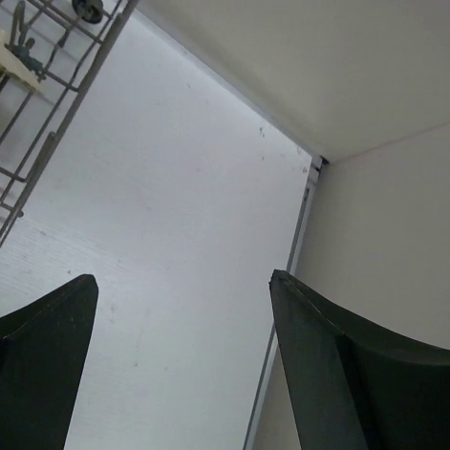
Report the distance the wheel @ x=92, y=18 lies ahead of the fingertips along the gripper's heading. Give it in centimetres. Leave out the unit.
35.8
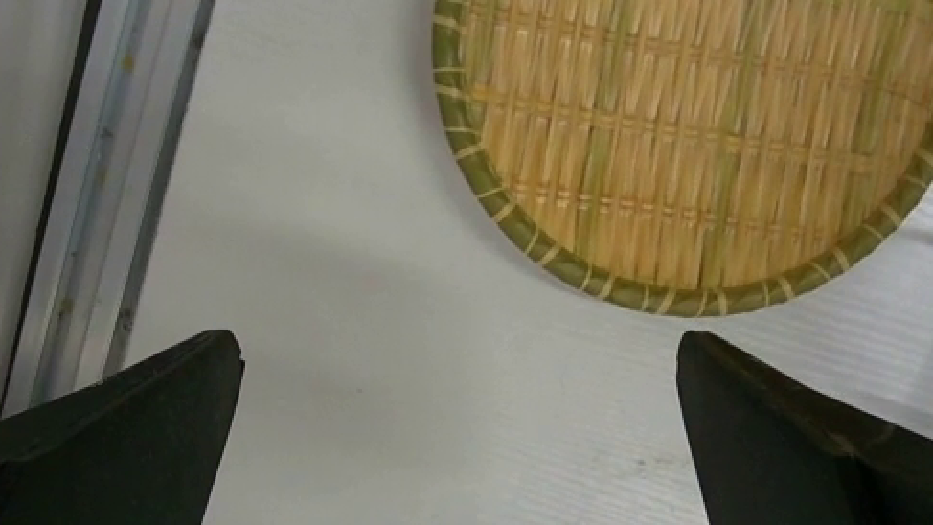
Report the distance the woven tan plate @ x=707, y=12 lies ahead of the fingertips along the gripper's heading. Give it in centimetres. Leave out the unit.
14.3
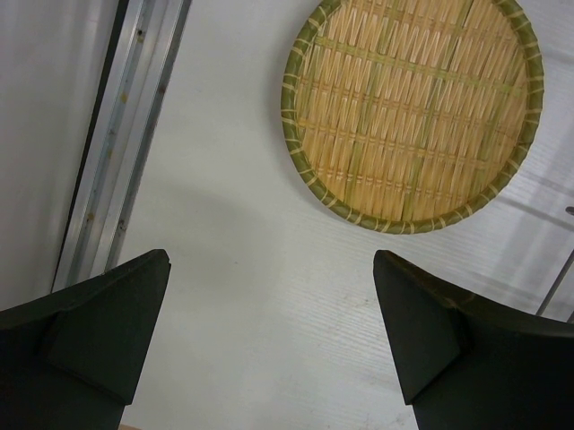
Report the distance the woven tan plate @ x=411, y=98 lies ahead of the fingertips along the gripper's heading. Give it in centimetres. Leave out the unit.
13.8
